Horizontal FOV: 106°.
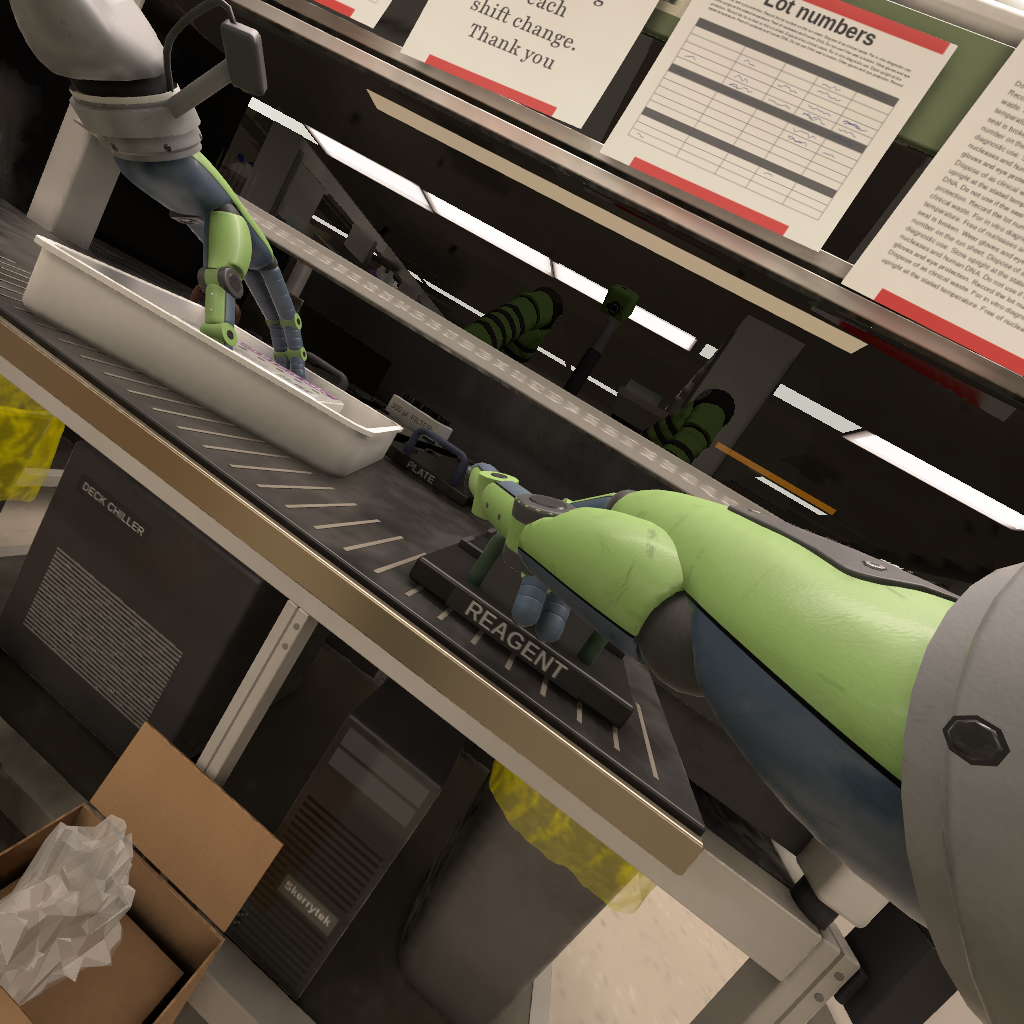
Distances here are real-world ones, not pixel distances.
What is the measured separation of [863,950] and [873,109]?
89.3 centimetres

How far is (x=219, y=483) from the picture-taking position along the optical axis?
21.5 cm

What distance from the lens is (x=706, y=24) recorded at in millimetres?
399

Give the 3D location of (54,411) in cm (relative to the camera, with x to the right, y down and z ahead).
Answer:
(-72.8, -16.0, 60.9)

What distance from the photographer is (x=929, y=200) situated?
366 mm

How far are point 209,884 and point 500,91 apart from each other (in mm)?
1104

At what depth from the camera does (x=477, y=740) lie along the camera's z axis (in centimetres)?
49.4

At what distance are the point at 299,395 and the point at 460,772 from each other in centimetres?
131.2

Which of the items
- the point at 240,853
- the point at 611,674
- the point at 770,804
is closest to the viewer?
the point at 611,674

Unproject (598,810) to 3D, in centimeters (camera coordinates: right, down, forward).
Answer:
(4.1, 14.0, 18.0)

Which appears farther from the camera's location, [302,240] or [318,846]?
[318,846]

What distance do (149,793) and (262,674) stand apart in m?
0.267

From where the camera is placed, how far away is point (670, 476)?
420 mm

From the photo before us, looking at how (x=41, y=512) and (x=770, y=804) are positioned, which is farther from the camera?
(x=41, y=512)

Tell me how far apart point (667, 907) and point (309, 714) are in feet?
4.839

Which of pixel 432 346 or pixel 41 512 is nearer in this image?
pixel 432 346

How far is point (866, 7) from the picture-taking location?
0.384 metres

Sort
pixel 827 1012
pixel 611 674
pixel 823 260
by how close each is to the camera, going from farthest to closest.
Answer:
pixel 827 1012, pixel 823 260, pixel 611 674

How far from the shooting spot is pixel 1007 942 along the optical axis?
1.17 inches

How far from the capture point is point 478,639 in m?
0.213

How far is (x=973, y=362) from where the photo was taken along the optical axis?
0.373 metres

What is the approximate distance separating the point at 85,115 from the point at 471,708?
417 mm

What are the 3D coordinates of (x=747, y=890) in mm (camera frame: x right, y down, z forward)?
(270, 433, 438)
